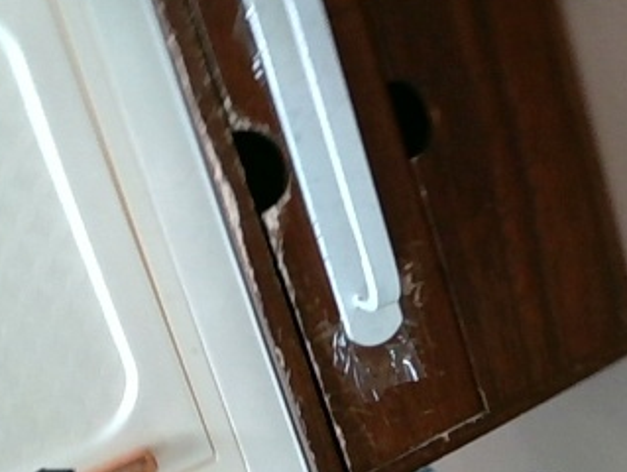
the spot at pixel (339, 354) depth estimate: 38.1 centimeters
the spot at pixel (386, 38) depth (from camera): 37.2 centimeters
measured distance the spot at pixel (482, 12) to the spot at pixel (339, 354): 19.1 centimeters
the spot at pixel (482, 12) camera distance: 38.9 centimeters
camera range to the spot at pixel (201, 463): 37.8 centimeters
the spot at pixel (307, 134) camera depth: 35.3 centimeters
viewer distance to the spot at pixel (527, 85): 40.2 centimeters
